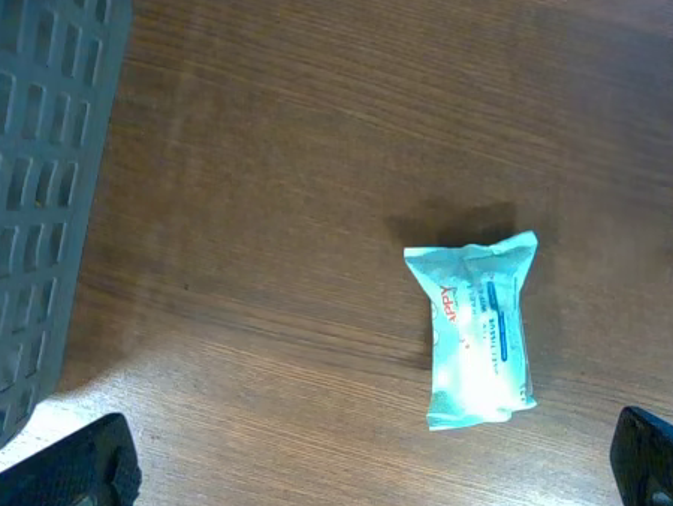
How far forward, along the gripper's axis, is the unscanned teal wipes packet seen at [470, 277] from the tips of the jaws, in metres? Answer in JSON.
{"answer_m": 0.205}
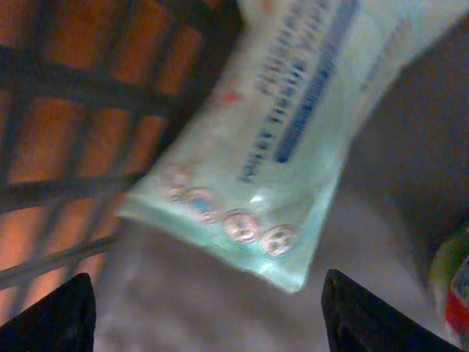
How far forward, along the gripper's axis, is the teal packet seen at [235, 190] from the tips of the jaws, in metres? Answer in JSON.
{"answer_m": 0.022}
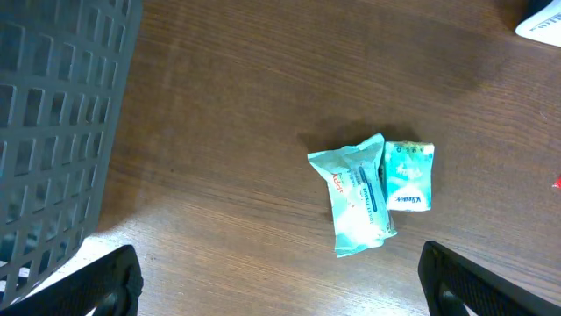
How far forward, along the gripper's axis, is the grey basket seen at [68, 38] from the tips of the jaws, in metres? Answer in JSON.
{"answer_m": 0.165}
